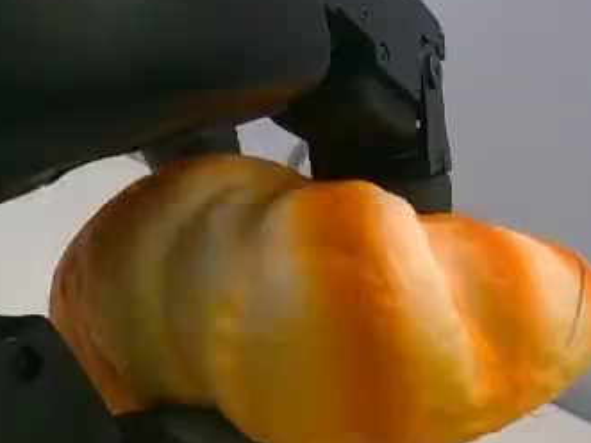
[request] Report the depth value at the spot at pixel (547,225). Use centimetres. Digits only.
[reply] 43.1
[request] I want to know how far the spot at pixel (518,167) is from the camera. Use centimetres. Digits only.
[reply] 42.7
[request] What's the distance to the spot at pixel (584,225) from the camera position in centimetres? Digits only.
[reply] 42.3
[request] Can you tell how far the spot at pixel (490,199) is from the camera in centimetres? Digits only.
[reply] 43.8
[request] What's the camera depth reading for the spot at pixel (499,211) in centimetres? Digits only.
[reply] 43.9
[request] Please give distance of the spot at pixel (547,225) from the spot at pixel (518,167). Use centimetres. Digits only.
[reply] 4.2
